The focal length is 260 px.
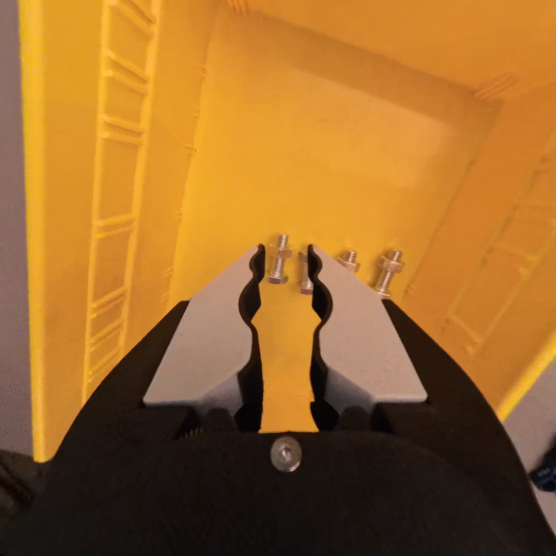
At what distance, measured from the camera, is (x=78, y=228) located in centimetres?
11.9

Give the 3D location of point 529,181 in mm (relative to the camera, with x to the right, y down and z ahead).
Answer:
(127, -49, 126)

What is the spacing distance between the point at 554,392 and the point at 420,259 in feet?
0.739

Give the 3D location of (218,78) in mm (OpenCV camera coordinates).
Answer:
(-36, -124, 162)

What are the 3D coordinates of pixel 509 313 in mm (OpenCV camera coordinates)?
(111, 17, 121)

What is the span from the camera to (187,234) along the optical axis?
0.202 m

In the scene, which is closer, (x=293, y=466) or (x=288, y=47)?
(x=293, y=466)

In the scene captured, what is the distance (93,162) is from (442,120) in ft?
0.643

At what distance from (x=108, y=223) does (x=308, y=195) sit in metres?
0.120

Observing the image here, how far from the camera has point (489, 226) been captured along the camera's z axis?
0.143m

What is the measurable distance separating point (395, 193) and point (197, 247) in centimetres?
15.0

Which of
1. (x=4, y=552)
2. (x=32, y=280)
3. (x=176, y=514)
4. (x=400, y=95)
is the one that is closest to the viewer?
(x=176, y=514)

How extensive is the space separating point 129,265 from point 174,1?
0.435 ft

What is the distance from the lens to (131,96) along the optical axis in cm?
11.9

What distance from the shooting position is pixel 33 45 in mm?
82

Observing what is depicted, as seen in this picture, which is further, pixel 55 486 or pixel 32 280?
pixel 32 280

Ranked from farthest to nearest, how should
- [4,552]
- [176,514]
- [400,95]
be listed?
1. [4,552]
2. [400,95]
3. [176,514]

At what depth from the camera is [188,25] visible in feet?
0.440

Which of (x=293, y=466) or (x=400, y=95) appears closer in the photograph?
(x=293, y=466)

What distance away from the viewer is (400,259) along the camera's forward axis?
195 mm

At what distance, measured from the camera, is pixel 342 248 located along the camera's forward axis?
0.642ft

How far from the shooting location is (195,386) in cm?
6.8

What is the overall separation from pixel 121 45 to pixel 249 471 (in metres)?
0.151
